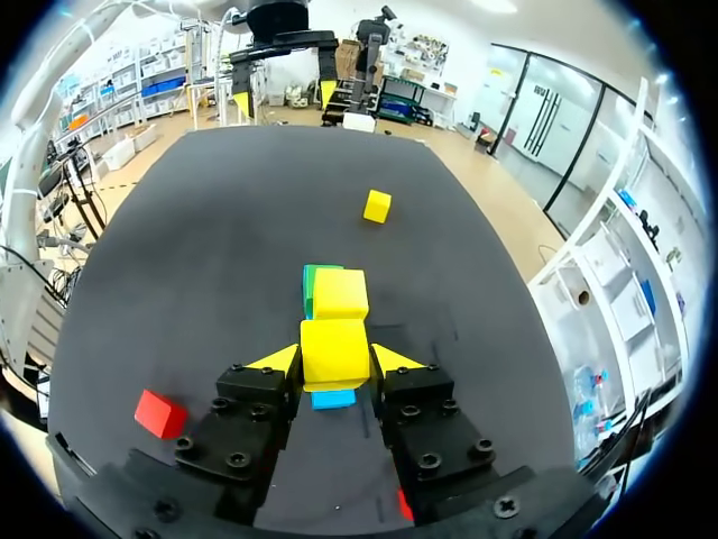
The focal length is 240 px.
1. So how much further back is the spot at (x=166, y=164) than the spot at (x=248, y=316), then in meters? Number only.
0.149
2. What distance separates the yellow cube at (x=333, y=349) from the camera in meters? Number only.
0.100
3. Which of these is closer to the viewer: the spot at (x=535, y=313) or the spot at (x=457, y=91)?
spot at (x=535, y=313)
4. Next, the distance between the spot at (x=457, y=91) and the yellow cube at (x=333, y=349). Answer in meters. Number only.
5.210
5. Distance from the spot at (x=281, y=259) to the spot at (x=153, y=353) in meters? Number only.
0.173
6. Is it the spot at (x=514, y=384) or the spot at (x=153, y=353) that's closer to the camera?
spot at (x=153, y=353)
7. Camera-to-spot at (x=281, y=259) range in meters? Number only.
0.256
